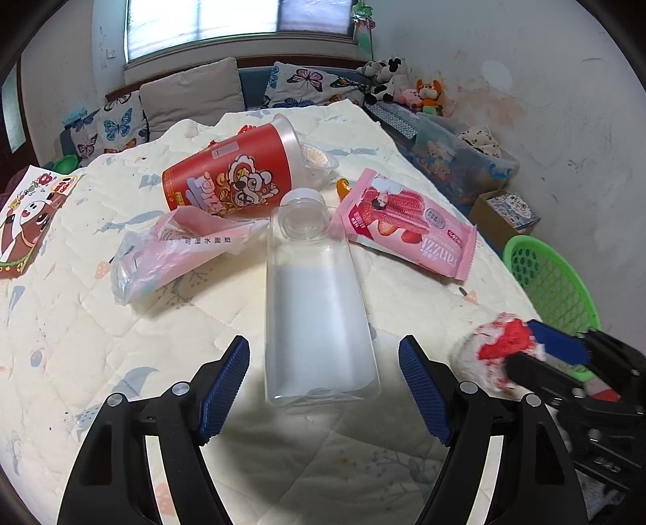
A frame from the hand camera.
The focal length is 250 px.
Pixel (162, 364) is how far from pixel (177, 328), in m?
About 0.028 m, straight-line.
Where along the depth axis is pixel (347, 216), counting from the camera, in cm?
Around 20.1 cm.
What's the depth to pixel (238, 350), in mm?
Somewhere near 102 mm.
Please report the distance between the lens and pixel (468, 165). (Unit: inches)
About 29.1 in.
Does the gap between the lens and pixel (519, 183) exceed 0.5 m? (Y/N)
Y
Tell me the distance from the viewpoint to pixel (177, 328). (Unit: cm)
It's 15.1 cm away.
